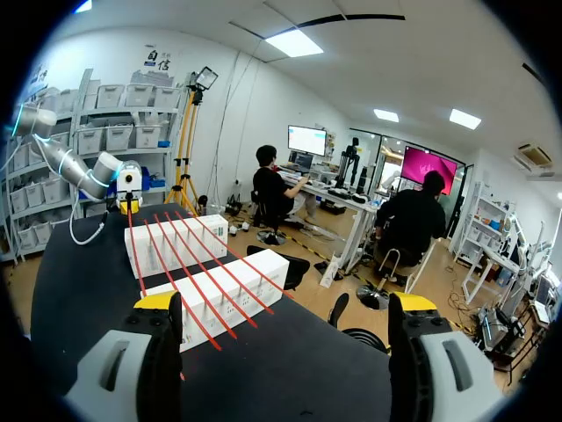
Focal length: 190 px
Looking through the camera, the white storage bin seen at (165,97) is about 127.7 centimetres away.
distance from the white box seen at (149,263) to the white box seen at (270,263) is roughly 29.3 centimetres
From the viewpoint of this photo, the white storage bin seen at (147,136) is 128.7 centimetres away.
